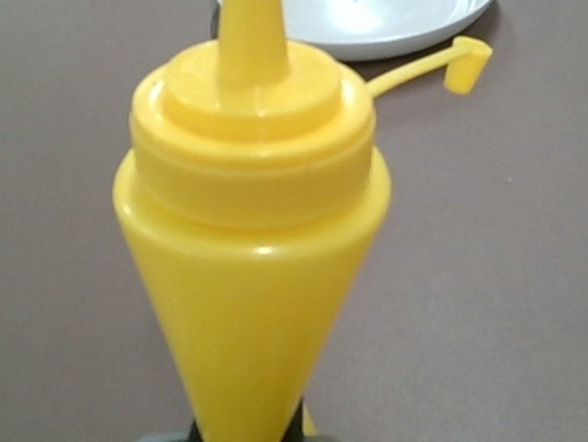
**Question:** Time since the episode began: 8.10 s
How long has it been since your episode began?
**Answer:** It has been 8.10 s since the episode began.

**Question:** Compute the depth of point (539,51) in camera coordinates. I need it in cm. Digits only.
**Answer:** 40

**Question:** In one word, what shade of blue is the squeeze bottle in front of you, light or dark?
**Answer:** Yellow

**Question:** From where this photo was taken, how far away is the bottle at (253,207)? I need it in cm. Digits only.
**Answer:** 9

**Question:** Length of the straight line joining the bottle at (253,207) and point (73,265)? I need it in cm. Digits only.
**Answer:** 25

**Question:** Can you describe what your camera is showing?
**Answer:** A squeeze bottle with a pointed nozzle and a tethered cap is seen up close, with part of a round dish behind it on a plain surface.

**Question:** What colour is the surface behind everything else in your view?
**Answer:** Greyish brown

